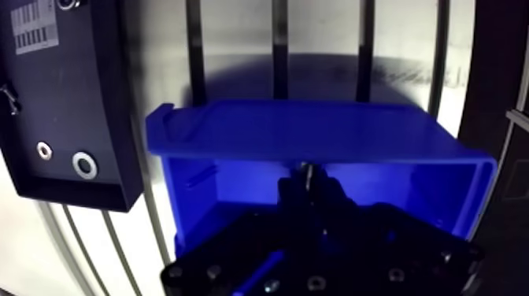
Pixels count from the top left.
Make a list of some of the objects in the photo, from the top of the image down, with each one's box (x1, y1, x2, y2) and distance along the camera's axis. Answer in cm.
- black tray: [0, 0, 143, 211]; 17.7 cm
- black screw: [0, 84, 20, 116]; 18.8 cm
- metal washer: [36, 142, 53, 161]; 20.9 cm
- metal washer: [72, 152, 98, 180]; 20.3 cm

